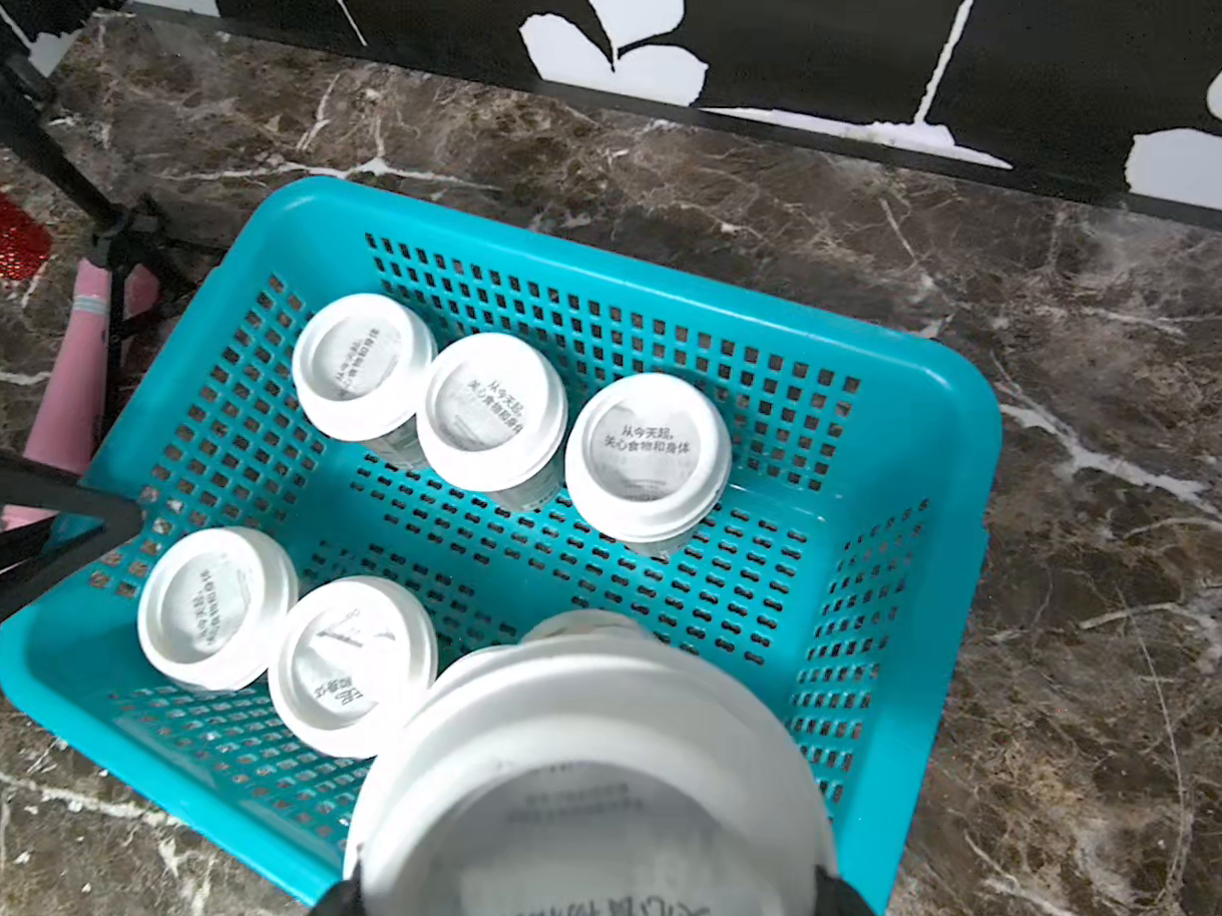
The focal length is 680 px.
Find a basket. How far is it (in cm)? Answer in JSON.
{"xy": [820, 584], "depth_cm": 33.4}
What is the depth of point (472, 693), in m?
0.091
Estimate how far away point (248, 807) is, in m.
0.250
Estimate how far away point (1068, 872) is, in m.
0.287
